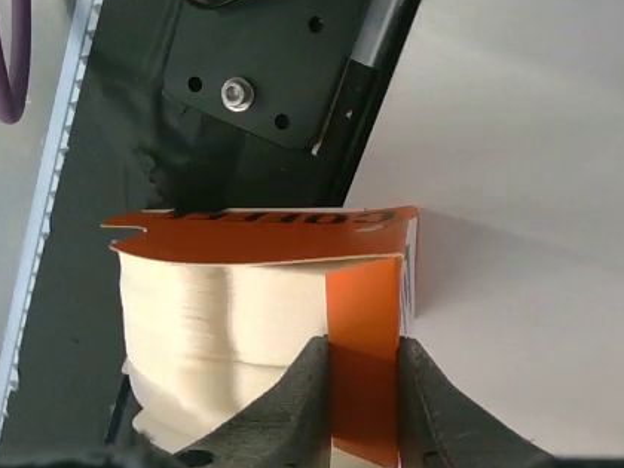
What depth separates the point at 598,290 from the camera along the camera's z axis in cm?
23.9

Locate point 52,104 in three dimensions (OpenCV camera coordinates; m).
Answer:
(-0.118, -0.059, 0.284)

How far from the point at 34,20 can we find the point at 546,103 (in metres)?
0.225

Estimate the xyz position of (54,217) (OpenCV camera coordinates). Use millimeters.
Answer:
(-124, -7, 295)

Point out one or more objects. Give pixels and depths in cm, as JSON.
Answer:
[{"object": "orange cardboard sleeve", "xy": [367, 296], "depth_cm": 13.1}]

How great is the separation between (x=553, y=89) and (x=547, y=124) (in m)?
0.013

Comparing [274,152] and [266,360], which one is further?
[274,152]

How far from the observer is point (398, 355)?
127mm

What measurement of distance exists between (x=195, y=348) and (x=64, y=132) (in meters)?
0.172

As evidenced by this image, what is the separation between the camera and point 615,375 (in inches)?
9.60

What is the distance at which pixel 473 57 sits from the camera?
23.5 cm

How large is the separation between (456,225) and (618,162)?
7.0 centimetres

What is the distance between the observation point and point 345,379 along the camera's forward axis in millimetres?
132

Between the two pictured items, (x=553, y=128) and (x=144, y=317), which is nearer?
(x=144, y=317)

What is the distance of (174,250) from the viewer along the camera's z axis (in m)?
0.174

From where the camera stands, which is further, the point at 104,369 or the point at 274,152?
the point at 104,369

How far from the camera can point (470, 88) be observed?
0.781ft

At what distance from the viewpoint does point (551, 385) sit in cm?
25.2
